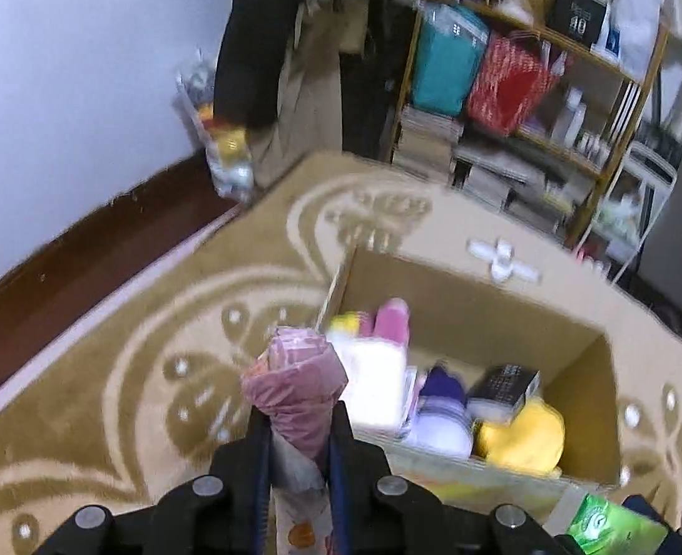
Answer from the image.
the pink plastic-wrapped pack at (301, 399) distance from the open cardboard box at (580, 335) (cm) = 30.3
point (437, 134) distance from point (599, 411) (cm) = 102.2
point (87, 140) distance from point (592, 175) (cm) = 147.0
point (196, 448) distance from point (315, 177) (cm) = 46.1
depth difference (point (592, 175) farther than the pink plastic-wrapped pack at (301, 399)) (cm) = 88.0
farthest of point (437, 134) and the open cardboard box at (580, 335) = point (437, 134)
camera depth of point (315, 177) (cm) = 61.6
